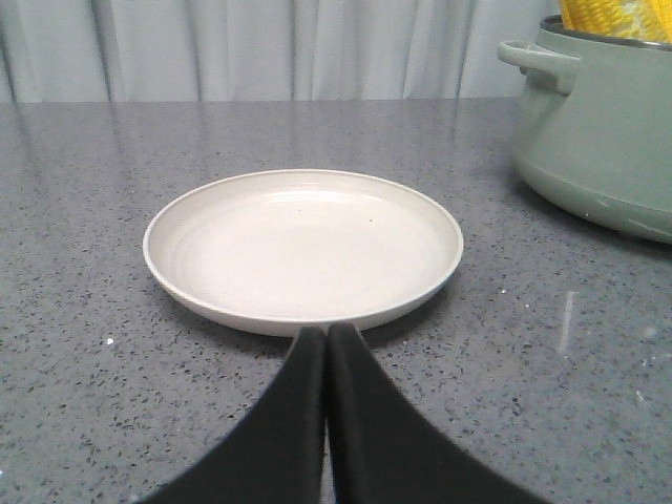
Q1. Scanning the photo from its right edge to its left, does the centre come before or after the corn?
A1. After

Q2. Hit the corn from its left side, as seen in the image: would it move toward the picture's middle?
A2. No

